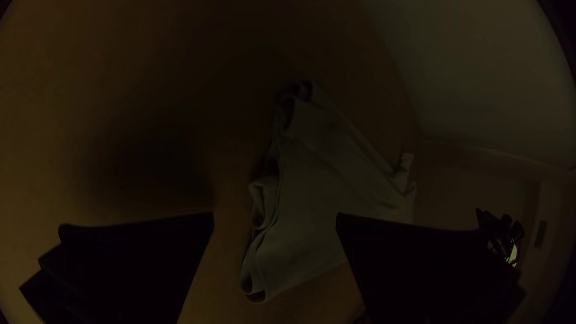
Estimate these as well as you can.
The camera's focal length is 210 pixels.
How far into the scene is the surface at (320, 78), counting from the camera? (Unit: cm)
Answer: about 18.4 cm
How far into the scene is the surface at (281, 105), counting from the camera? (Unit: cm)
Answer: about 15.2 cm
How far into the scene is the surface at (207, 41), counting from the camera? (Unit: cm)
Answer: about 10.5 cm
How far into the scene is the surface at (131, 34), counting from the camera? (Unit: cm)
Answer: about 7.3 cm
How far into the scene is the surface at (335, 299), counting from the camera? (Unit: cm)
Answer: about 31.7 cm
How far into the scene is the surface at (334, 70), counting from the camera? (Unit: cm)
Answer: about 19.9 cm
